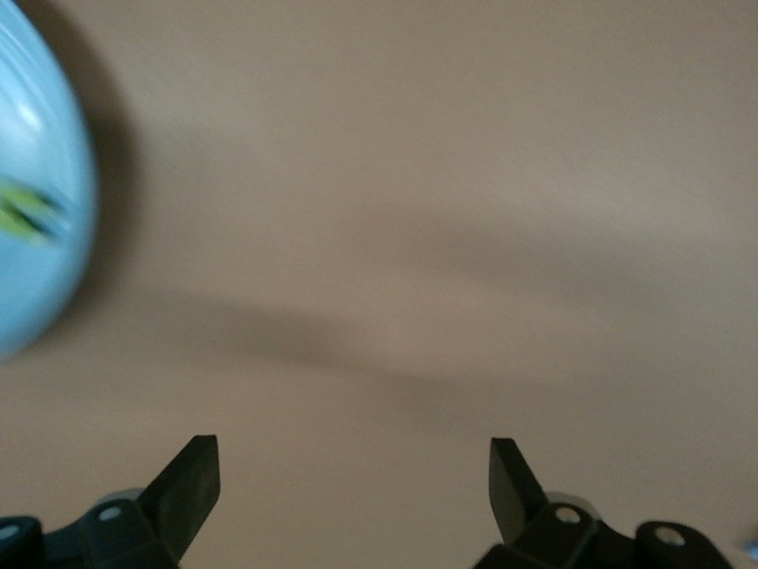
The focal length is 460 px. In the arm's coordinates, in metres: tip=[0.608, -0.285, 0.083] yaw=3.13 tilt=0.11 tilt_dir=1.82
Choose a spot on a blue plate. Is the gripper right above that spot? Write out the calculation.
Blue plate: pixel (45, 151)
Spot straight below the gripper: (359, 372)
Gap right in the picture ≈ -0.143 m
Gap up in the picture ≈ 0.119 m
Picture right, in the arm's axes = (cos(yaw), sin(yaw)) = (cos(3.13), sin(3.13)) = (-1.000, 0.012)
Picture up, in the arm's axes = (-sin(yaw), cos(yaw)) = (-0.012, -1.000)
Move = gap right × picture right + gap up × picture up = -0.143 × (-1.000, 0.012) + 0.119 × (-0.012, -1.000) = (0.142, -0.121) m
Target = tip + move = (0.608, -0.285) + (0.142, -0.121) = (0.750, -0.406) m
Distance to move = √(0.142² + (-0.121)²) = 0.187 m
Lined up (within 0.02 m)? 0.187 ≥ 0.02, so no
